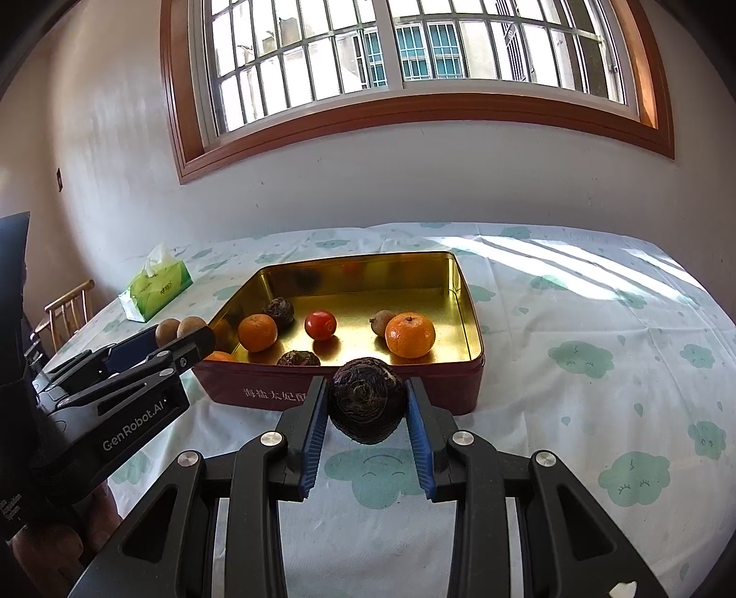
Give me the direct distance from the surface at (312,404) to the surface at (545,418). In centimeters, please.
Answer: My estimate is 16.6 cm.
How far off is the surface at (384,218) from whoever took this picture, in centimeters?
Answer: About 68.0 cm from the camera.
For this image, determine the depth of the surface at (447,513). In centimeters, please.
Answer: It's 12.6 cm away.
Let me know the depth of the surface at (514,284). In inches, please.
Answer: It's roughly 12.3 in from the lens.
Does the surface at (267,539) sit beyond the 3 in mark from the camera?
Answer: No
